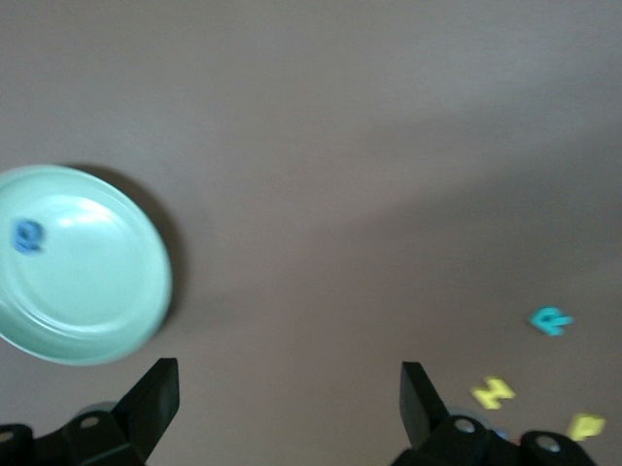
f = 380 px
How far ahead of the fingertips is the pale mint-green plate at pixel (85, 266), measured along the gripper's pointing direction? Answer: Approximately 21.7 cm.
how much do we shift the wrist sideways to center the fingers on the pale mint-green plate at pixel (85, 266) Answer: 22.3 cm to the left.
